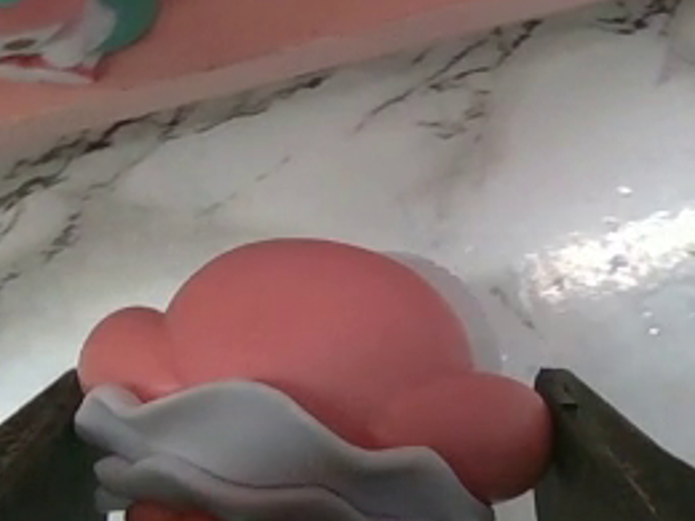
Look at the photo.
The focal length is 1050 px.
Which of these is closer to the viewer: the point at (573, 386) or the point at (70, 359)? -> the point at (573, 386)
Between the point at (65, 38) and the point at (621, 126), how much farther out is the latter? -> 3.2 centimetres
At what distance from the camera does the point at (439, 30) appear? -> 19.4 centimetres
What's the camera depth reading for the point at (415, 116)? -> 21.4 centimetres
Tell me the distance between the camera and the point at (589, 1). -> 19.4 centimetres
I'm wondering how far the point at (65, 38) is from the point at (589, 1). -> 9.5 centimetres
